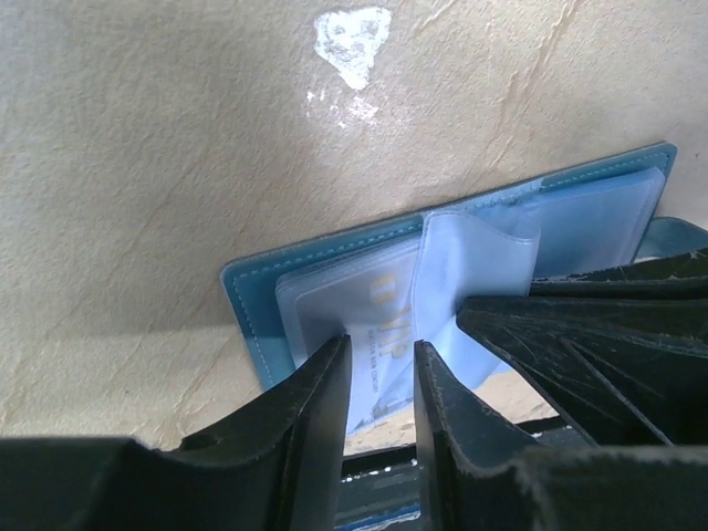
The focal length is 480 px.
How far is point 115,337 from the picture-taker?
13.4 cm

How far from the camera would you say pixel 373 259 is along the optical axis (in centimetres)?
14.0

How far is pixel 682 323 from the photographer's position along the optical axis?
4.64 inches

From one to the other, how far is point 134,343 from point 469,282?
0.102 metres

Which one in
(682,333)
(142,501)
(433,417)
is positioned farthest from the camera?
(682,333)

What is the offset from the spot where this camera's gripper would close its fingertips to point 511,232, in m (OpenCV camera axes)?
(0.042, -0.036, 0.001)

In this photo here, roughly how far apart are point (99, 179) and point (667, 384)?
0.160 m

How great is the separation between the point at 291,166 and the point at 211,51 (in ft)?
0.100

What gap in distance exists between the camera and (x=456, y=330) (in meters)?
0.172

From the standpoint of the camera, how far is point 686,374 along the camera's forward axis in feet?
0.423

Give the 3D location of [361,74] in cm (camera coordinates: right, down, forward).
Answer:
(0.2, -4.3, 10.7)

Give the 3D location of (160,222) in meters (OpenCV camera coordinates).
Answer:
(-0.044, -0.010, 0.116)

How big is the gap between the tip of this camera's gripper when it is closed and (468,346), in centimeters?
4.9

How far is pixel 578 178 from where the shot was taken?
15.2cm

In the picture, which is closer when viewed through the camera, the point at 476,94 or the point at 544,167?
the point at 476,94

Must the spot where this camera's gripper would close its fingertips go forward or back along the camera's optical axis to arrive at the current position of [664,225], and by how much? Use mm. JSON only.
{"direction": "forward", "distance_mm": 36}

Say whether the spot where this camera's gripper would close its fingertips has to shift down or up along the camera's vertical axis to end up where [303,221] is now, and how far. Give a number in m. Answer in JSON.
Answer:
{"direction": "up", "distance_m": 0.037}

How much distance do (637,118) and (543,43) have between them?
0.176 ft

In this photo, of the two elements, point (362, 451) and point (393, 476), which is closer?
point (362, 451)

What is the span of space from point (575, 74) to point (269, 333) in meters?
0.116

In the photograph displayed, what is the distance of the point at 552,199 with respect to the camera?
15.1 centimetres

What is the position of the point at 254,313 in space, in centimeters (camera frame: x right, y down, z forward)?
(-2.8, 1.4, 14.2)

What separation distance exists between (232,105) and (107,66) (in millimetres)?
23

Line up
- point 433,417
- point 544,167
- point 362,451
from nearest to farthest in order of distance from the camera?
point 433,417
point 544,167
point 362,451

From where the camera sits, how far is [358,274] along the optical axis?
0.142m

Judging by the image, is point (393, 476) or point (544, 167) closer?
point (544, 167)

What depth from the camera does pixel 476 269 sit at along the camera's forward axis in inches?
6.03
